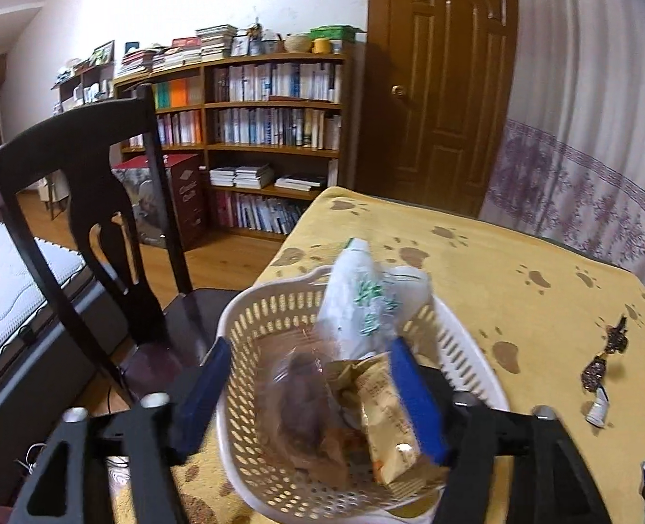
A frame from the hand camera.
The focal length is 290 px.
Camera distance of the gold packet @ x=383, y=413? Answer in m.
Roughly 0.123 m.

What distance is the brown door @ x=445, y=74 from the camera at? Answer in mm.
I'd estimate 1257 mm.

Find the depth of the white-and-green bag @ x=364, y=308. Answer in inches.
Estimated at 7.4 in.

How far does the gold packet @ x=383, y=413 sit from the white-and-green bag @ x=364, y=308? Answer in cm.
My estimate is 7.6 cm.

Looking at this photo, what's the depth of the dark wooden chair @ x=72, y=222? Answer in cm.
37.5 cm, roughly.

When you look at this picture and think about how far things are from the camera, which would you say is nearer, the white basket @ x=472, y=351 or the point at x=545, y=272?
The white basket @ x=472, y=351.

